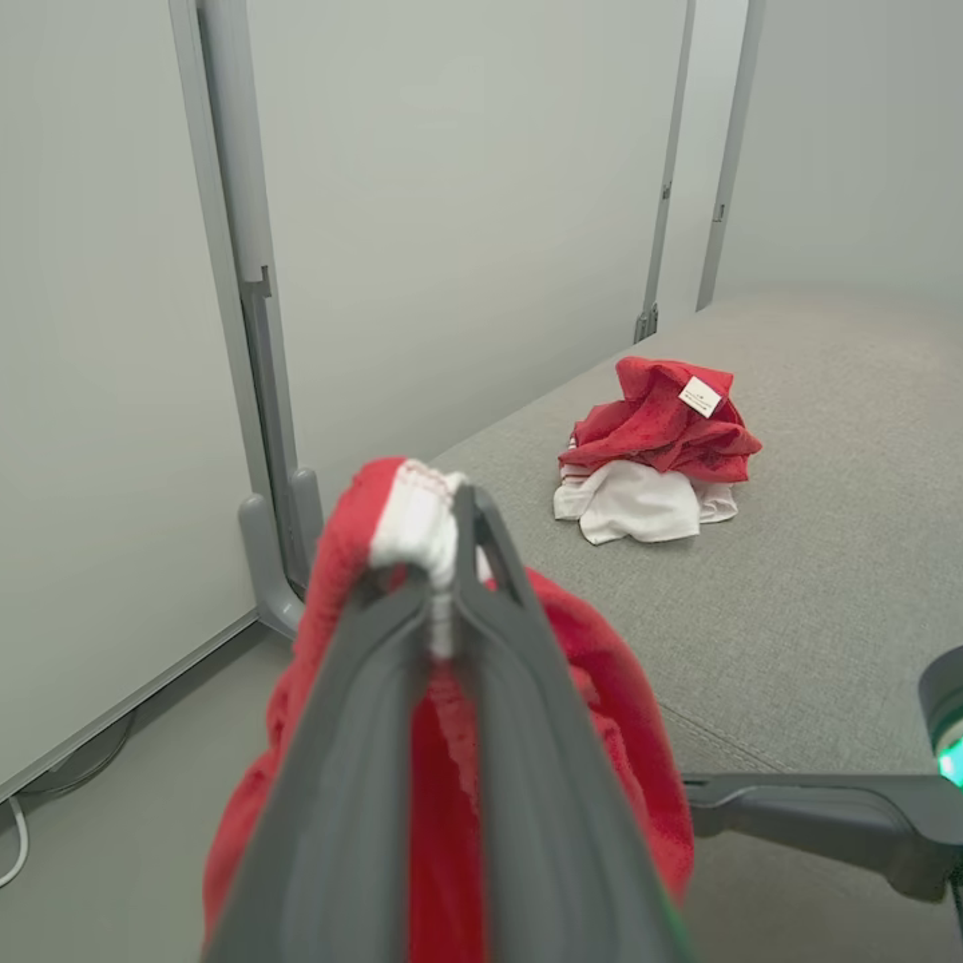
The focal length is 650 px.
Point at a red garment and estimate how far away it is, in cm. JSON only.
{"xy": [646, 430], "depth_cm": 48.6}
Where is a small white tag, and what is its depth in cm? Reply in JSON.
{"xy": [700, 396], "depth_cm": 46.2}
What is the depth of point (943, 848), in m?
0.126
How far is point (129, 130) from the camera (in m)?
0.553
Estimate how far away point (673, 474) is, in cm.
49.8
